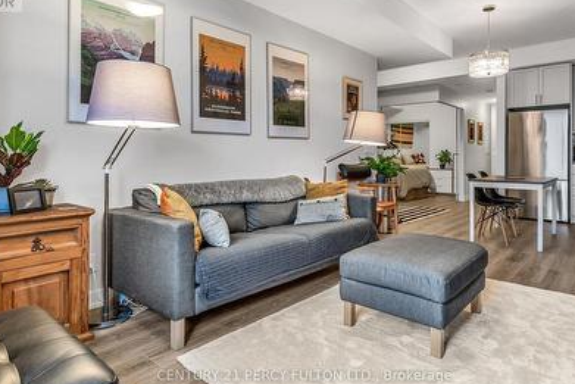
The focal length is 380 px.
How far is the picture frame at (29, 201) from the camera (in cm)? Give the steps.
Edge pixels: (8, 199), (45, 199)
True size ≈ 19.3 cm
Size in pixels = 45 - 8 = 37 px
Depth = focal length · true size / size in pixels = 380 · 19.3 / 37 = 198.2 cm
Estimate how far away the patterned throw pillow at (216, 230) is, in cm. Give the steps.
Edge pixels: (210, 208), (217, 247)
True size ≈ 26.3 cm
Size in pixels = √((217 - 210)² + (247 - 208)²) = 40 px
Depth = focal length · true size / size in pixels = 380 · 26.3 / 40 = 249.8 cm
